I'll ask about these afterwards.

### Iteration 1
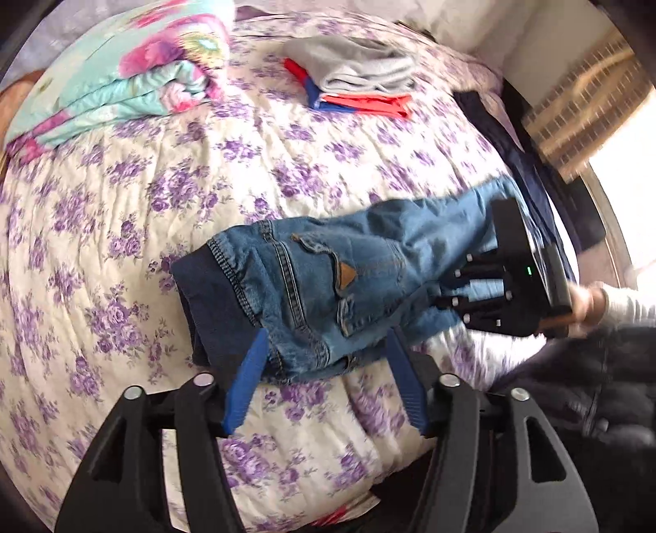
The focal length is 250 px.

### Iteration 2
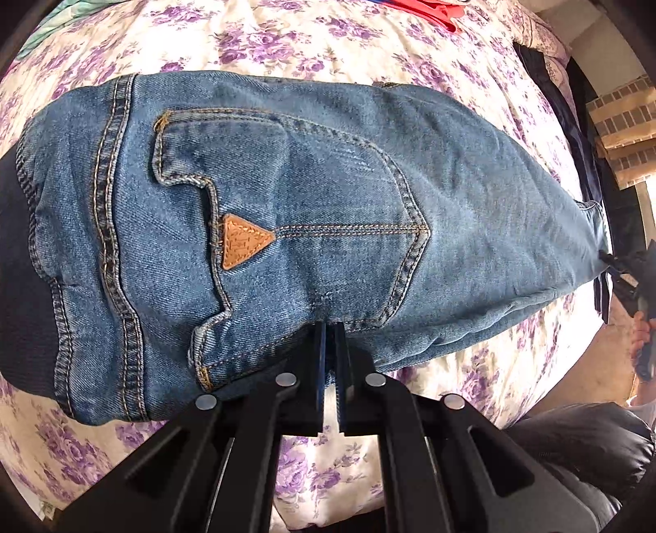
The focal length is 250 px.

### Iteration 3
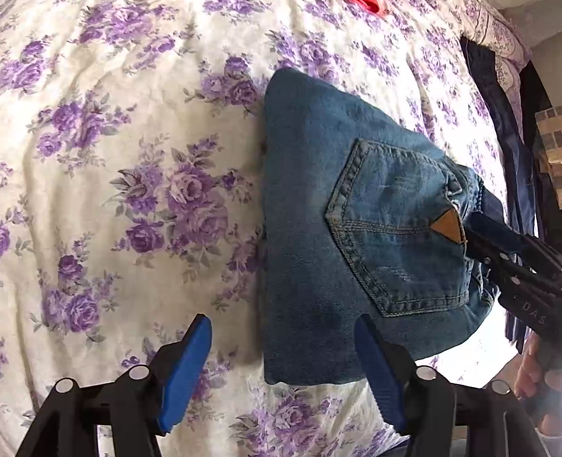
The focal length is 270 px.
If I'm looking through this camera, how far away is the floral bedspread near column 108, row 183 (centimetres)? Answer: 12.6 cm
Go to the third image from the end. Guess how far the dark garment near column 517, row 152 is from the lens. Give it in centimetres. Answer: 59.8 cm
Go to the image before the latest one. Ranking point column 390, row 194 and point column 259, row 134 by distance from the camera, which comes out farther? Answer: Point column 390, row 194
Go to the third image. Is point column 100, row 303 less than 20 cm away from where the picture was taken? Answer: Yes
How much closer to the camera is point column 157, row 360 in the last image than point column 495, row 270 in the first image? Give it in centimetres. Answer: 15.4 cm
